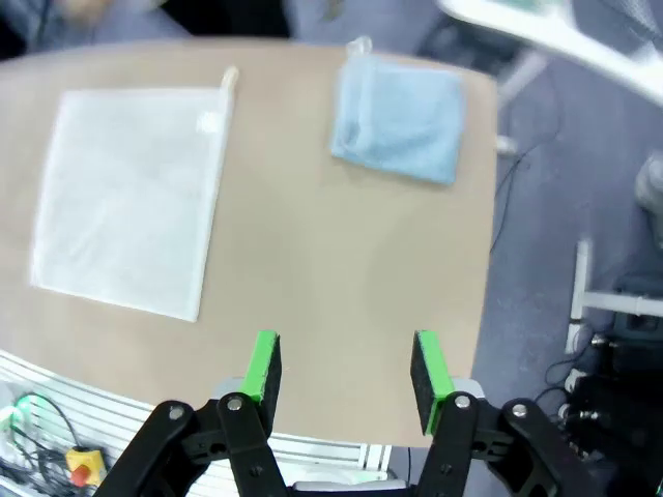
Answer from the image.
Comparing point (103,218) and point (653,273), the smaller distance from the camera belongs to point (103,218).
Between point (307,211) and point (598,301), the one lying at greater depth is point (598,301).
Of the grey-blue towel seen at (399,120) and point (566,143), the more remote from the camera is point (566,143).
